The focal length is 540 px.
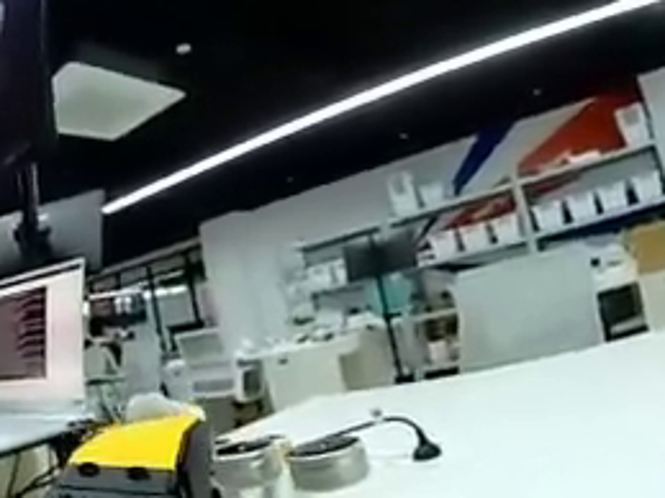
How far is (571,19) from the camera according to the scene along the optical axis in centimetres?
332.7

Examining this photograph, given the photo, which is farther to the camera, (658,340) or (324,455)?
(658,340)

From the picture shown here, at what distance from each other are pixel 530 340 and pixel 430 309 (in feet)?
13.745

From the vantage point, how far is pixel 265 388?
4.005m

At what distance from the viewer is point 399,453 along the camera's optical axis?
2.370 feet

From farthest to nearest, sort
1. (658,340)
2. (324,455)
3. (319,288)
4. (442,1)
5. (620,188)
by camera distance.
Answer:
(319,288) > (620,188) > (442,1) > (658,340) > (324,455)

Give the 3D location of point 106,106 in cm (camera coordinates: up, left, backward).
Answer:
(90.4, 157.7, -338.7)

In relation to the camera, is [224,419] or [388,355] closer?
[224,419]

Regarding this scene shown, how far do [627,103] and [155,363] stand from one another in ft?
15.747

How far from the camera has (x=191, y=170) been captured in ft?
16.677

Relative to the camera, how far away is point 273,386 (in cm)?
380.6

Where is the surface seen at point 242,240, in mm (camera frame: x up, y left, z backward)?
(96, 1113, -6640)

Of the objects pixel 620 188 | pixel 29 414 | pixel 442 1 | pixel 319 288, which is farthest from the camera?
pixel 319 288

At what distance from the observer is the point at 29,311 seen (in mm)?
857

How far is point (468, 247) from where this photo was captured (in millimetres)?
5414

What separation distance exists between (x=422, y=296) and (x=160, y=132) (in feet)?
10.390

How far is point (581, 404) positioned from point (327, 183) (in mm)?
5654

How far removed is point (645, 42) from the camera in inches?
164.74

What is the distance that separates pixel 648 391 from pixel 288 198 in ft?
19.427

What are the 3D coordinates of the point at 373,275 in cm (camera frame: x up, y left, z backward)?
(-21.3, -32.1, -428.6)

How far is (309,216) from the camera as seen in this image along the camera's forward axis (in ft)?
20.473

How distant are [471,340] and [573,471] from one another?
4.006 feet

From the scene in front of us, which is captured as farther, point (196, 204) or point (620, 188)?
point (196, 204)
